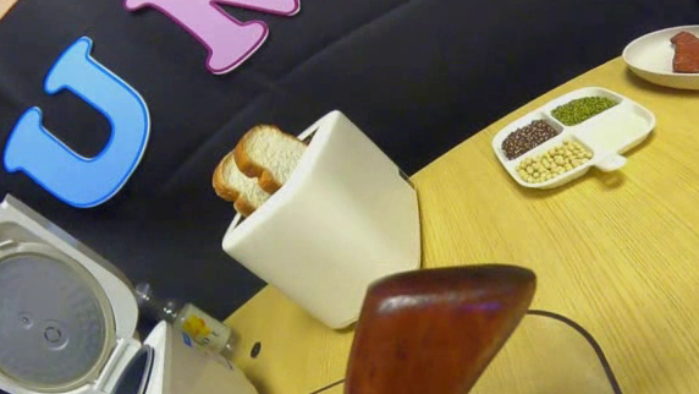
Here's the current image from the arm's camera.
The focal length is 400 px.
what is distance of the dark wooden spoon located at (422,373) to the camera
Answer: 66 mm.
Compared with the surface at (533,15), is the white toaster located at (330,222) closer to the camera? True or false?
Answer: True.
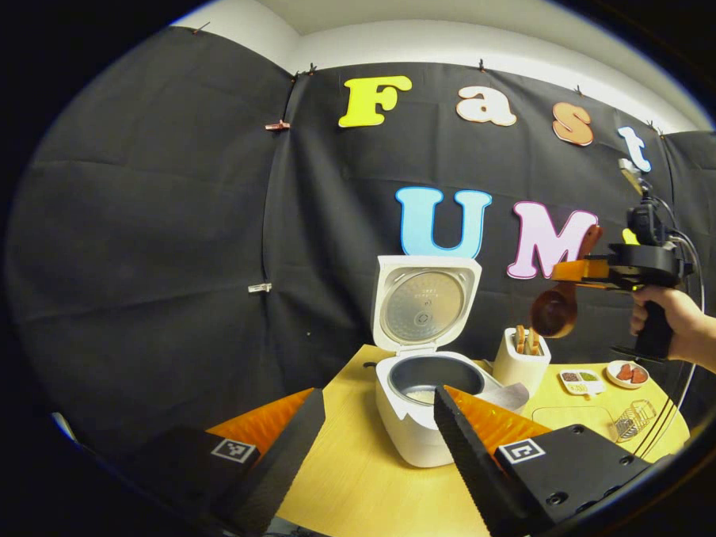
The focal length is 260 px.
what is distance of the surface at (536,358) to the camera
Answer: 469 mm.
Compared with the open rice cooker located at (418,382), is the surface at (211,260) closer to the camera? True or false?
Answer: False.
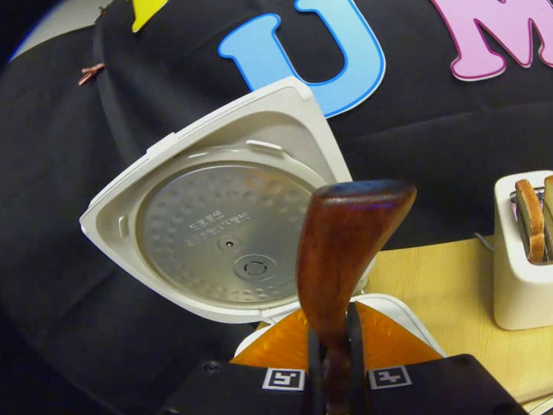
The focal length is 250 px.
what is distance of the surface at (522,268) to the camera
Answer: 140 mm.
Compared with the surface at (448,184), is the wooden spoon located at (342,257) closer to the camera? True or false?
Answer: True.
